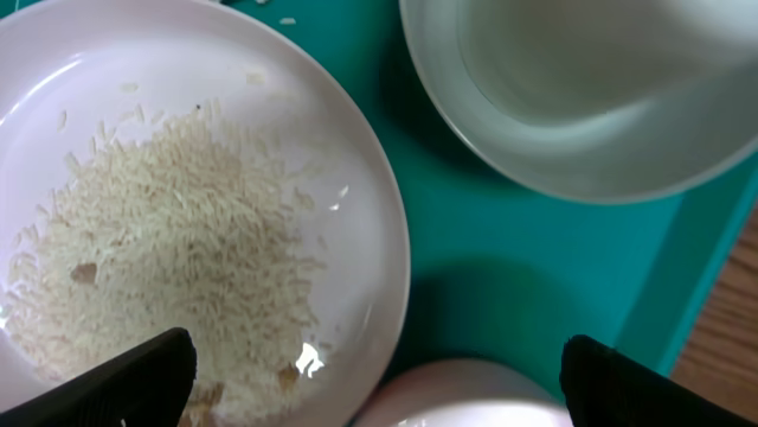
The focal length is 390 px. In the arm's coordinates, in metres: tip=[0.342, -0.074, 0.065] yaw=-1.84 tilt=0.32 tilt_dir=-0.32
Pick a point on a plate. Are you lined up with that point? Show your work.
Plate: pixel (116, 55)
Going straight down, the gripper lands at: (374, 275)
Gap right in the picture: about -0.099 m
Gap up in the picture: about 0.086 m
Picture right, in the arm's axes = (cos(yaw), sin(yaw)) = (cos(-1.84), sin(-1.84)) = (-0.266, -0.964)
Picture up, in the arm's axes = (-sin(yaw), cos(yaw)) = (0.964, -0.266)
Move = gap right * picture right + gap up * picture up = -0.099 * (-0.266, -0.964) + 0.086 * (0.964, -0.266) = (0.109, 0.073) m
Target = tip + move = (0.342, -0.074) + (0.109, 0.073) = (0.451, -0.001) m
Distance to move = sqrt(0.109^2 + 0.073^2) = 0.131 m
Lined up (within 0.02 m)? 0.131 >= 0.02, so no
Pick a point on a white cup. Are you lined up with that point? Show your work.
White cup: pixel (566, 58)
Going straight down, the gripper lands at: (374, 275)
Gap right in the picture: about 0.073 m
Gap up in the picture: about 0.086 m
Picture right, in the arm's axes = (cos(yaw), sin(yaw)) = (cos(-1.84), sin(-1.84)) = (-0.266, -0.964)
Picture up, in the arm's axes = (-sin(yaw), cos(yaw)) = (0.964, -0.266)
Move = gap right * picture right + gap up * picture up = 0.073 * (-0.266, -0.964) + 0.086 * (0.964, -0.266) = (0.063, -0.093) m
Target = tip + move = (0.342, -0.074) + (0.063, -0.093) = (0.405, -0.167) m
Distance to move = sqrt(0.063^2 + (-0.093)^2) = 0.112 m
Lined up (within 0.02 m)? 0.112 >= 0.02, so no
